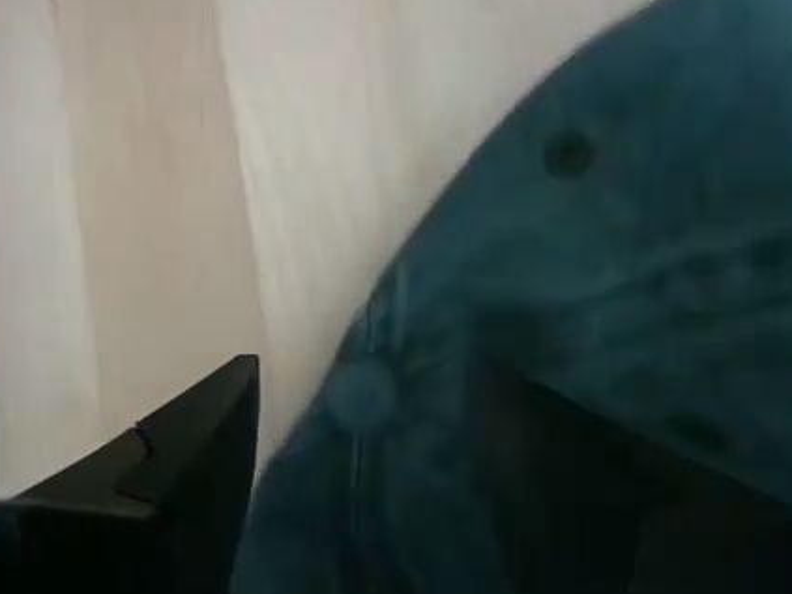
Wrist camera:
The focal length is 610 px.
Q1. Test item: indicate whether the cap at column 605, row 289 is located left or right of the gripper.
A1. right

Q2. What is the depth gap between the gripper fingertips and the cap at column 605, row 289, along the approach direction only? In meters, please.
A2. 0.015

